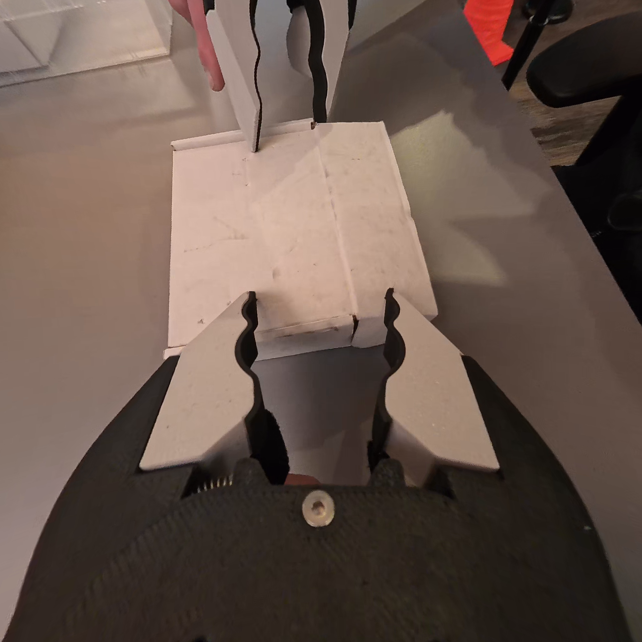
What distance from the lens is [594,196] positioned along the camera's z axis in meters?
0.240

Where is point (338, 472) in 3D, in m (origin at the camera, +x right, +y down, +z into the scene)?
(0.011, 0.095, 0.168)

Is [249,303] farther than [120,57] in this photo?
No

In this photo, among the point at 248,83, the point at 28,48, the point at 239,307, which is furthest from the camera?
the point at 28,48

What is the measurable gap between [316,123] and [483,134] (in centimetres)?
16.2

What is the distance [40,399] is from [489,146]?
0.416 meters

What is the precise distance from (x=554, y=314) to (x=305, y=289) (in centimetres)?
17.7

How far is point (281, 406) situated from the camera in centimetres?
18.3

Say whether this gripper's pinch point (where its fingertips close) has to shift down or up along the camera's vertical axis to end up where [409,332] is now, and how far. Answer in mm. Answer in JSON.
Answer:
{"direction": "down", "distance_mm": 20}

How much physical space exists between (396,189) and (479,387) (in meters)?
0.142

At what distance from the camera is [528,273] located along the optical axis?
0.200 meters

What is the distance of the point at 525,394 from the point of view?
6.85 inches

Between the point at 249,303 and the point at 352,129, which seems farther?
the point at 352,129

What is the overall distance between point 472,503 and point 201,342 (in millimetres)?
89

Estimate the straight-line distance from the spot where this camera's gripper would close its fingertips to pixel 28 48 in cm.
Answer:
44.6

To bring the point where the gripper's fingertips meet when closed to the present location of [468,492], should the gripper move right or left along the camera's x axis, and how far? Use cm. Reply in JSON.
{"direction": "right", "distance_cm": 3.0}

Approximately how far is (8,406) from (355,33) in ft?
1.579

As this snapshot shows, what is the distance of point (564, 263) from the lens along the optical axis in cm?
20.0

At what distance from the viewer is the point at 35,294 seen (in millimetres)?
225

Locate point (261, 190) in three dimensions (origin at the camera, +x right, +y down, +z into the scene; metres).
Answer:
(-0.038, -0.085, 0.176)

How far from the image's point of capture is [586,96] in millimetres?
262

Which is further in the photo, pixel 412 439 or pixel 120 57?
pixel 120 57

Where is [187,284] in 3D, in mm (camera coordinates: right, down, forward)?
(-78, -22, 157)

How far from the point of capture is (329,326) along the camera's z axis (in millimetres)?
144

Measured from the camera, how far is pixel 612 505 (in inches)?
5.99

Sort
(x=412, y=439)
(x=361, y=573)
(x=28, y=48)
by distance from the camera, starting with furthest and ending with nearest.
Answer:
(x=28, y=48)
(x=412, y=439)
(x=361, y=573)

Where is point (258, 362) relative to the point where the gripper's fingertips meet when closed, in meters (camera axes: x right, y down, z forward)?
(-0.045, 0.046, 0.042)
